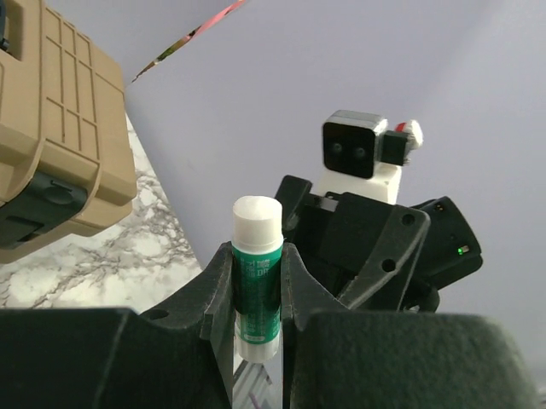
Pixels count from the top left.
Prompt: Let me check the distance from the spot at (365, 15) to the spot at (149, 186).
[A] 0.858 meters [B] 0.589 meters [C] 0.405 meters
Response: [B]

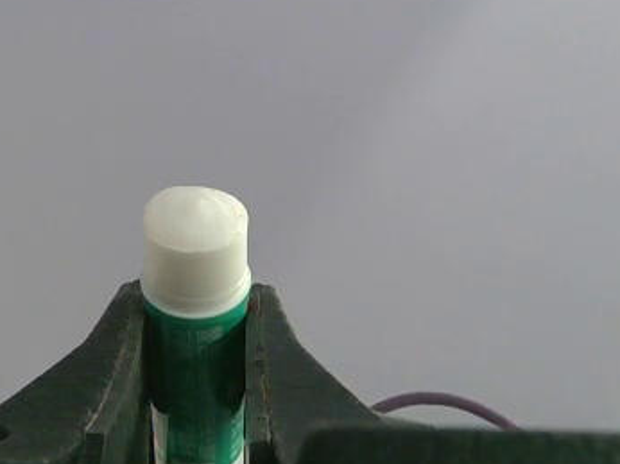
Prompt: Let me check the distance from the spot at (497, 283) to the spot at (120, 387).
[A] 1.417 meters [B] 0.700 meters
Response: [B]

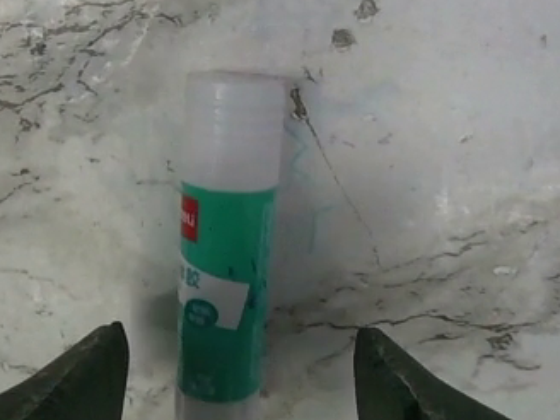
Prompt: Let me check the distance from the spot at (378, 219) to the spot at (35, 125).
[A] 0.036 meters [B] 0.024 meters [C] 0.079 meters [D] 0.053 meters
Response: [C]

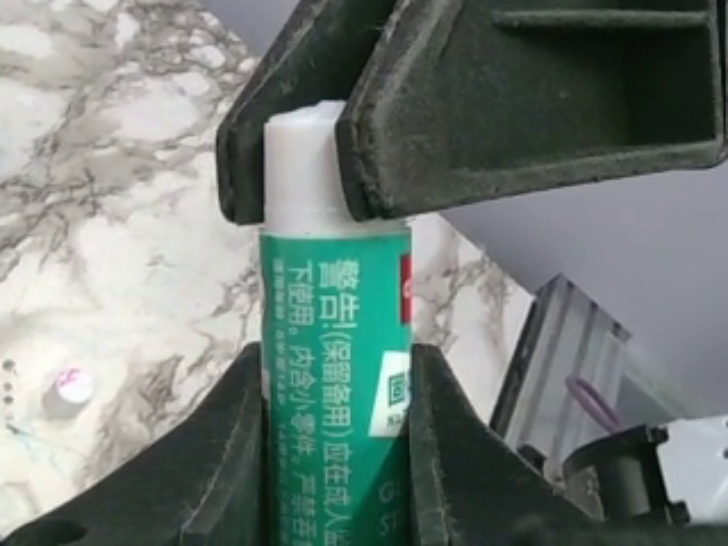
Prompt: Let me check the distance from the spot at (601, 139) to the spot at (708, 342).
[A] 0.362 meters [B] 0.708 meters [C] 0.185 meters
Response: [B]

